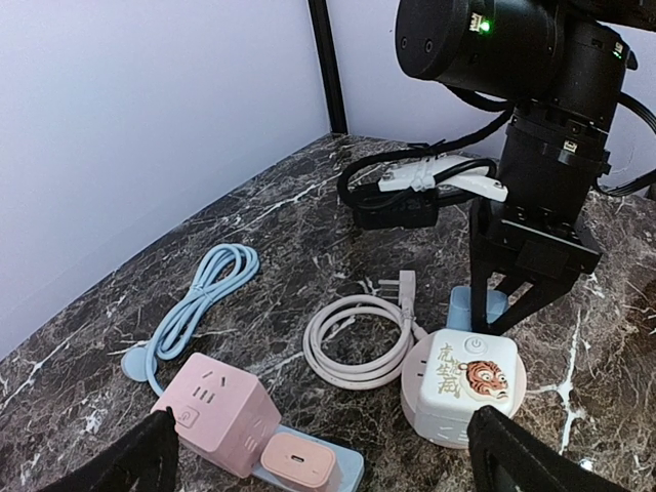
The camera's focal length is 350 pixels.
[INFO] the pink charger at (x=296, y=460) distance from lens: 0.177 metres.
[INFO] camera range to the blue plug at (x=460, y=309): 0.231 metres.
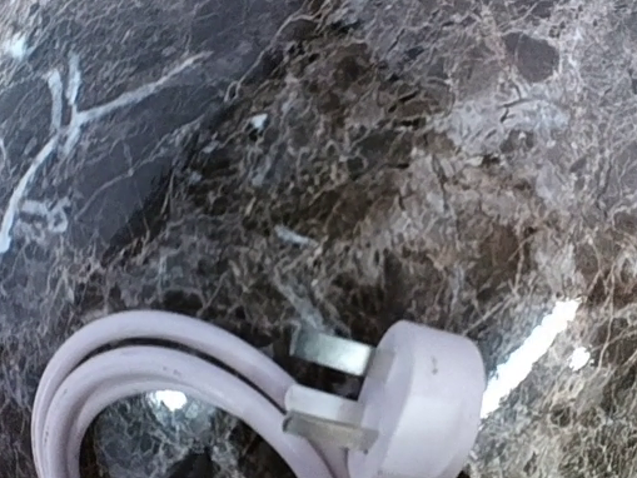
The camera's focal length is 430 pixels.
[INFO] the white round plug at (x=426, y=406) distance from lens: 0.069 metres.
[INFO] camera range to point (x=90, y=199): 0.112 metres.
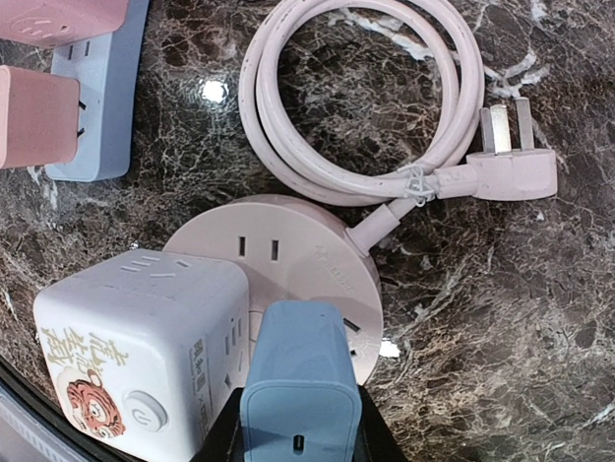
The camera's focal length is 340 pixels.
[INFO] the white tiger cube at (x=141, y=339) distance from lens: 0.070 metres.
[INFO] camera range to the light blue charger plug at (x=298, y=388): 0.067 metres.
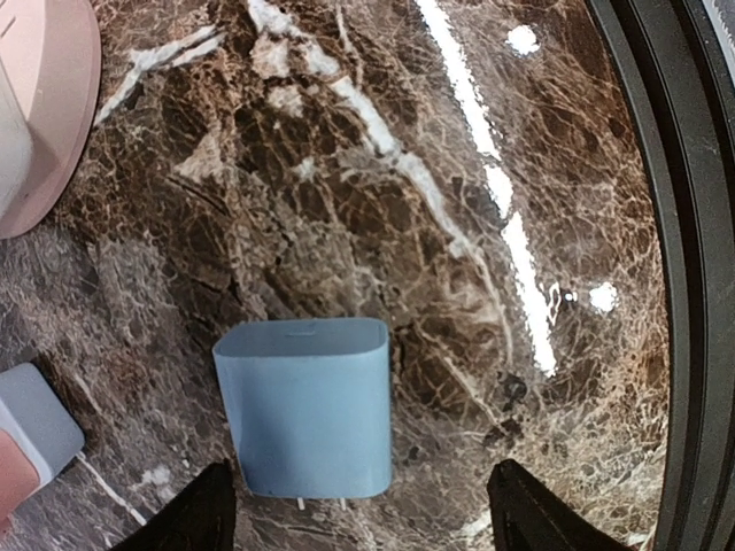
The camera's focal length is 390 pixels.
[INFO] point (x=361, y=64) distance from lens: 0.095 metres.
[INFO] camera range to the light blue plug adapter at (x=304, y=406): 0.085 metres.
